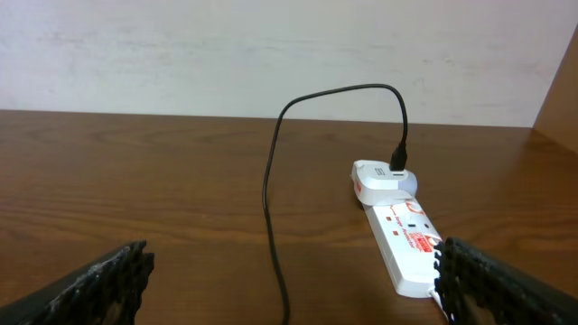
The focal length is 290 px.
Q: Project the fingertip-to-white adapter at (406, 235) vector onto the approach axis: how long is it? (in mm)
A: 177 mm
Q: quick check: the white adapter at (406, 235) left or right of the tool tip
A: Right
